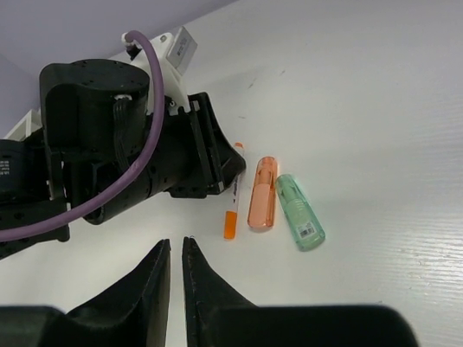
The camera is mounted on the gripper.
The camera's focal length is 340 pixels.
1. To crop this photo so the orange marker at pixel [230, 228] stays in but the mint-green marker at pixel [306, 231] is cut off, which side should I trim from, right or left?
Options: left | right
right
2. When the mint-green marker at pixel [306, 231] is spotted after the orange marker at pixel [230, 228] during a straight side-to-side glance across the photo, toward which side, right or left, is the glance moving?
Options: left | right
right
